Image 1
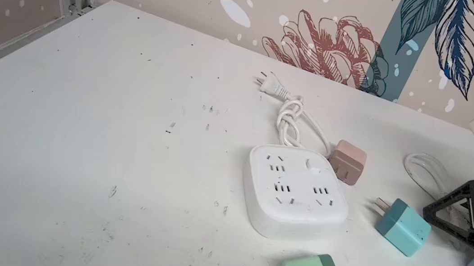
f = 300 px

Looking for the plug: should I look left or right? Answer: Right
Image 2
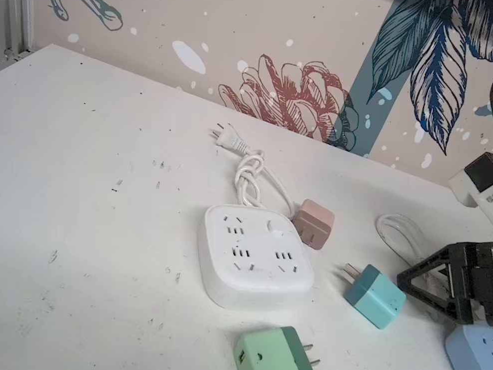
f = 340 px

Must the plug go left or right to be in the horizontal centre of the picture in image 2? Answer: Left
